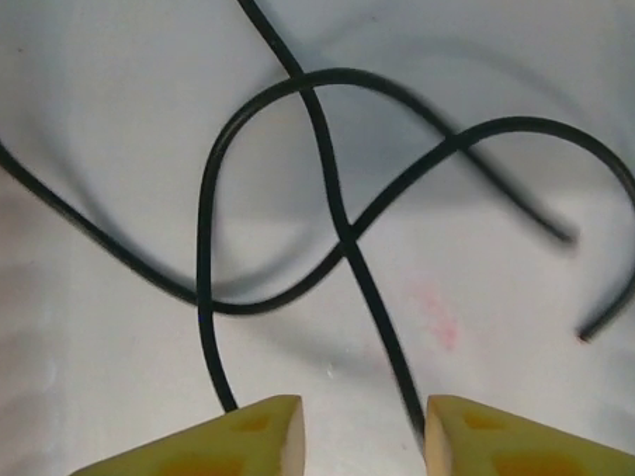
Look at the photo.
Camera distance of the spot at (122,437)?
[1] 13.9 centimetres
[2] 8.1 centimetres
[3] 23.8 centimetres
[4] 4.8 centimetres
1
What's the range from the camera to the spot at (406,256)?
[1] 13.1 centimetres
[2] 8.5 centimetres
1
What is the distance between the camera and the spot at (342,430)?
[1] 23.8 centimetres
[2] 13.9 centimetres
2
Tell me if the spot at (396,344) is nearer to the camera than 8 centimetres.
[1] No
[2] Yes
1
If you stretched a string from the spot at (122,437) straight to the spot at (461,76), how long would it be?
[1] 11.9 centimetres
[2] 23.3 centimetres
1
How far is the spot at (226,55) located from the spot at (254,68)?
0.7 centimetres
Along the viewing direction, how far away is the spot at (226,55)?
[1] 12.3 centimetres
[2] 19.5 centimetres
1
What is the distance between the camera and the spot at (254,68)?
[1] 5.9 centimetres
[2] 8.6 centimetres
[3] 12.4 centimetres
3
